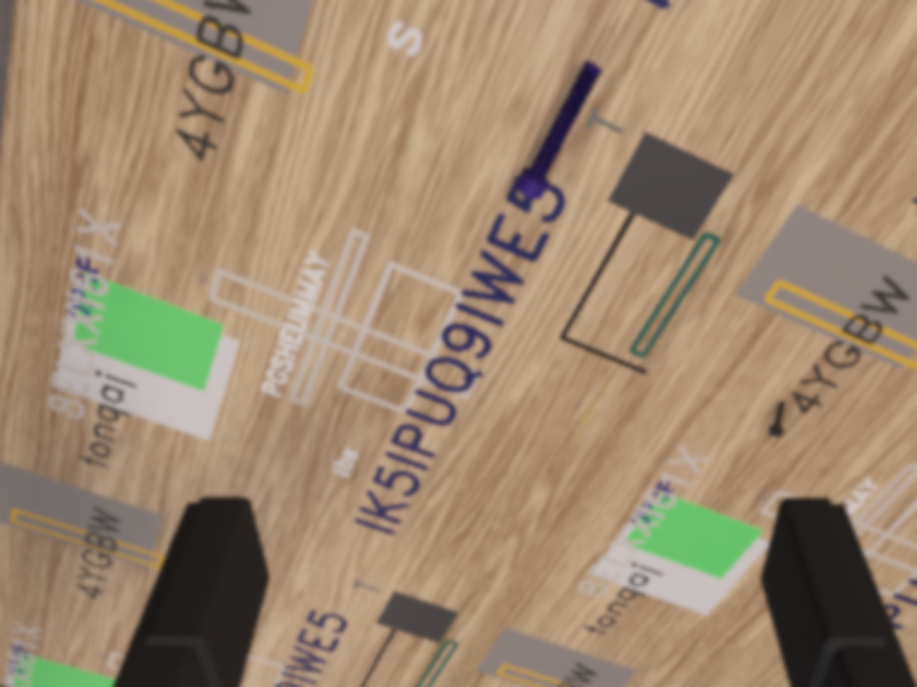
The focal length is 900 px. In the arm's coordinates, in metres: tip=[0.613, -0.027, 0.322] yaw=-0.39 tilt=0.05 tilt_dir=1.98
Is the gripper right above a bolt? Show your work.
Bolt: pixel (558, 133)
Where the gripper would land: (536, 107)
Offset right in the image ≈ 0.009 m
Offset up in the image ≈ -0.006 m
Image right, in the arm's axes = (cos(yaw), sin(yaw)) = (cos(-0.39), sin(-0.39)) = (0.925, -0.380)
Image up, in the arm's axes = (-sin(yaw), cos(yaw)) = (0.380, 0.925)
Move = offset right × image right + offset up × image up = 0.009 × (0.925, -0.380) + (-0.006) × (0.380, 0.925) = (0.006, -0.009) m
Goal = tip + move = (0.613, -0.027) + (0.006, -0.009) = (0.619, -0.036) m
Distance to move = √(0.006² + (-0.009)²) = 0.011 m
Lined up (within 0.02 m)? 0.011 < 0.02, so yes
